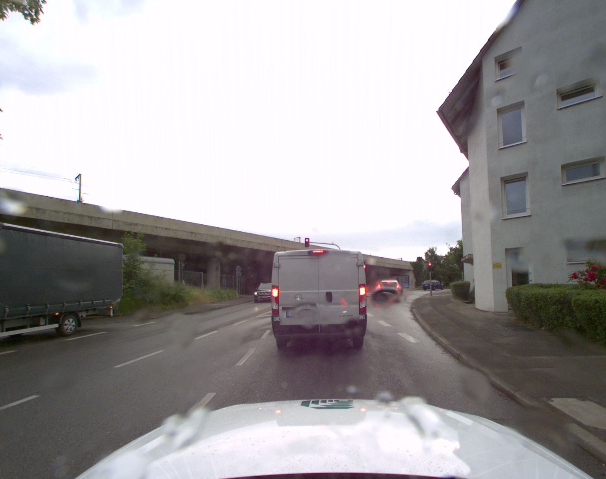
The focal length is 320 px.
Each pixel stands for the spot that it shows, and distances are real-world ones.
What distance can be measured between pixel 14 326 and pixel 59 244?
2.56 meters

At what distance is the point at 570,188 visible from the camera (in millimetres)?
10734

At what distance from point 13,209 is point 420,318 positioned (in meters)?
27.4

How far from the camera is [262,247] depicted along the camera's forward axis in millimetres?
39269

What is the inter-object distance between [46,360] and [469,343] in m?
9.05

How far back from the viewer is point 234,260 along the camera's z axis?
4236cm

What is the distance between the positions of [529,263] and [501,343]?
6.47 m

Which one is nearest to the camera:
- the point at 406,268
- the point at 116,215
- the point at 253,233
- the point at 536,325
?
the point at 536,325

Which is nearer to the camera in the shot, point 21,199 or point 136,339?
point 136,339

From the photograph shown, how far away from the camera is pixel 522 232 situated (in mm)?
11452

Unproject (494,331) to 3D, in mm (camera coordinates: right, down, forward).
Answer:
(4973, 2351, 7794)

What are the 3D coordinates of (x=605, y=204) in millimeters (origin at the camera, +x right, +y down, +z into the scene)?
(9905, -1125, 10085)

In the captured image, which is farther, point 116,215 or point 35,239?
point 116,215

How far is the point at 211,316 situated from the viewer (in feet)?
50.8

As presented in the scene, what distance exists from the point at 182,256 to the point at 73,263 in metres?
28.4

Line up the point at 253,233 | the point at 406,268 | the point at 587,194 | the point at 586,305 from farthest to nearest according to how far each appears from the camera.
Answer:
1. the point at 406,268
2. the point at 253,233
3. the point at 587,194
4. the point at 586,305

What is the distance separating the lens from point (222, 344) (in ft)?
26.4

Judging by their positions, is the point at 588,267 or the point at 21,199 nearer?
the point at 588,267

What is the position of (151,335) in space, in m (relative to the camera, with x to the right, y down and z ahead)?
(-4.65, 2.97, 9.96)

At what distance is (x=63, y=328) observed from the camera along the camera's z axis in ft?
34.5

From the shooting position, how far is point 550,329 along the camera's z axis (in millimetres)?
7566

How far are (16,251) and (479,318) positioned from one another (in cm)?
1382

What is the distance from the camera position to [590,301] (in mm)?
5729
